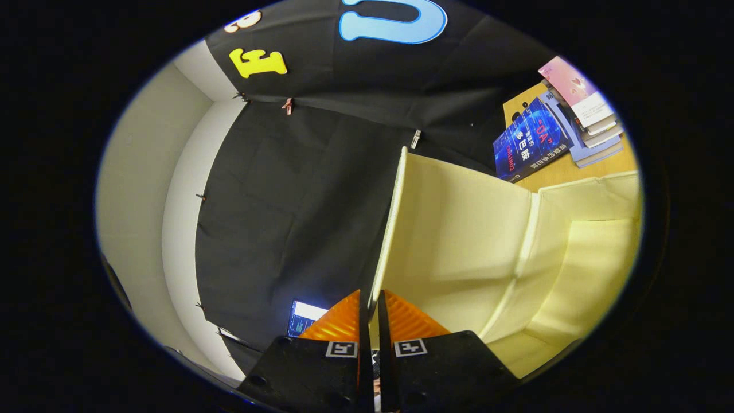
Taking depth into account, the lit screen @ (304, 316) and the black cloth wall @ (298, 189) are 70 cm apart.
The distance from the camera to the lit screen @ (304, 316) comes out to 68 cm.
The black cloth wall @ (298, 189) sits 88 cm from the camera.
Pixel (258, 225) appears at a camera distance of 85 cm.
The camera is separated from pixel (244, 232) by 84 cm.
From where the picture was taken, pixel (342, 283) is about 85 cm away.
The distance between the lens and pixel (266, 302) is 81 cm.
